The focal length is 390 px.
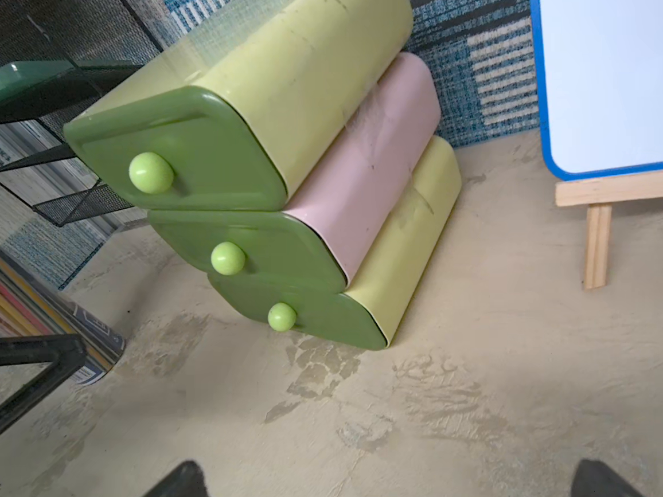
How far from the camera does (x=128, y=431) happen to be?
423 millimetres

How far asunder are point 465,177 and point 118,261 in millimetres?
629

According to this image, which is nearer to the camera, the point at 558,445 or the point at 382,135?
the point at 558,445

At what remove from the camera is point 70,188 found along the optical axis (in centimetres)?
79.8

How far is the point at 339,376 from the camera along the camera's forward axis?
0.336 metres

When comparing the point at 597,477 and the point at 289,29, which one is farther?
the point at 289,29

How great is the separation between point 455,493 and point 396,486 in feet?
0.134

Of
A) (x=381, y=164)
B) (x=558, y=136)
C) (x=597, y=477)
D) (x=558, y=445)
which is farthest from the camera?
(x=381, y=164)

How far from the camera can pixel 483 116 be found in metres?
0.494

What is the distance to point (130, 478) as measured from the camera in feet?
1.239

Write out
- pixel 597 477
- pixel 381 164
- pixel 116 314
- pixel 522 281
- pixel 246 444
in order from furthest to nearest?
pixel 116 314
pixel 246 444
pixel 522 281
pixel 381 164
pixel 597 477

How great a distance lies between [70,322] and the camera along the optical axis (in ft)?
1.611

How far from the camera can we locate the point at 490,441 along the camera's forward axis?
0.238m

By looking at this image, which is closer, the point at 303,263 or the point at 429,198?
the point at 303,263

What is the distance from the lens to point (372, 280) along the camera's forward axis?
29.1cm

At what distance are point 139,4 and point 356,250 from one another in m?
0.499

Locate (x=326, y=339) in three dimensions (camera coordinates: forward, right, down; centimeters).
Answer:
(36.2, -0.2, 7.9)

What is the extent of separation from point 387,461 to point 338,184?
0.183m

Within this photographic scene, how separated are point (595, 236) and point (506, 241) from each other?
0.311 feet

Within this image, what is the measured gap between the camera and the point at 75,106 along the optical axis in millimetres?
706

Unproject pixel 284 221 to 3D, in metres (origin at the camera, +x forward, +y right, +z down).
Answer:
(0.245, -0.027, -0.015)

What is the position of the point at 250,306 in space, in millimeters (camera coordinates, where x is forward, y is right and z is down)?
(411, -79, 56)

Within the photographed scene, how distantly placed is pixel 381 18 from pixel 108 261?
69.0cm
